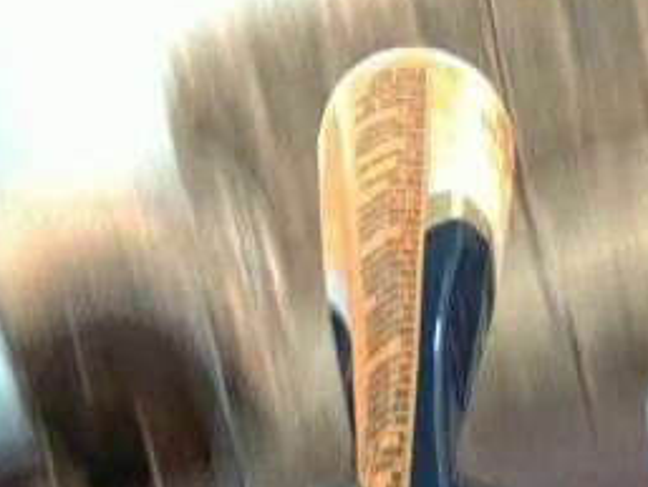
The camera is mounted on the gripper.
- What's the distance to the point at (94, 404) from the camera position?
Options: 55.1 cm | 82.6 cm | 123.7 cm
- 123.7 cm
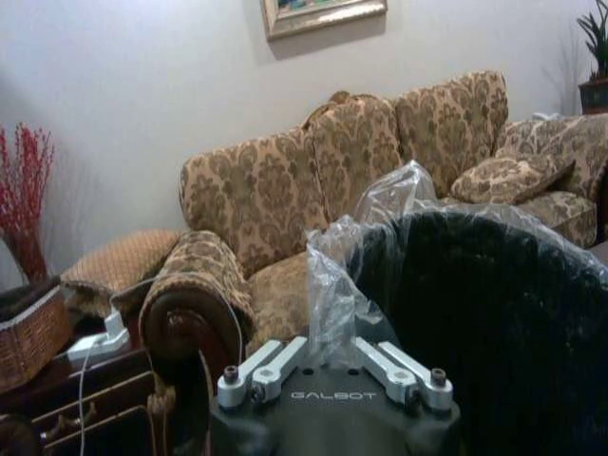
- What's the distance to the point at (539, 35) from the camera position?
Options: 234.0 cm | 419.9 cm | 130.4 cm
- 234.0 cm
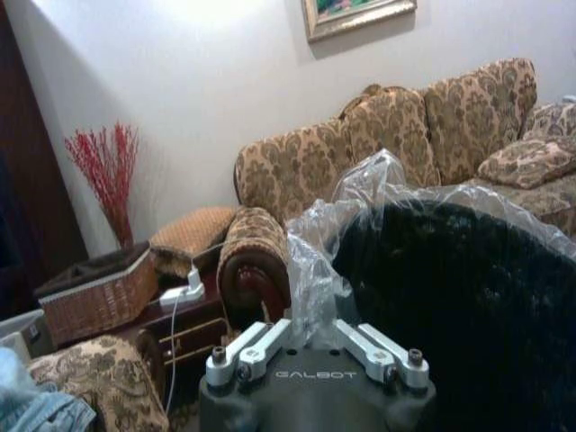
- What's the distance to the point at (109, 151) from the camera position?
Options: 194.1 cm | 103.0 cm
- 194.1 cm
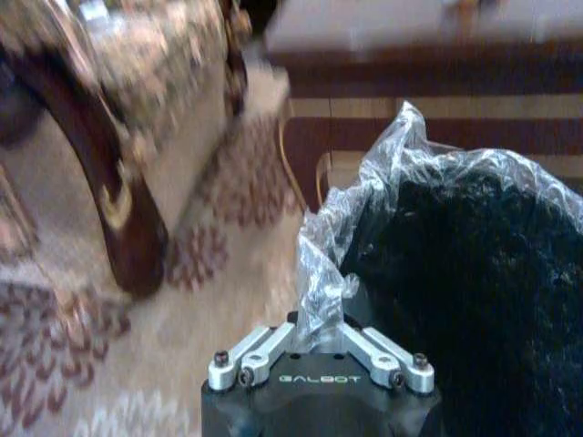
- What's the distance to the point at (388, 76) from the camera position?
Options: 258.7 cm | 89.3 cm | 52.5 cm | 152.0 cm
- 52.5 cm
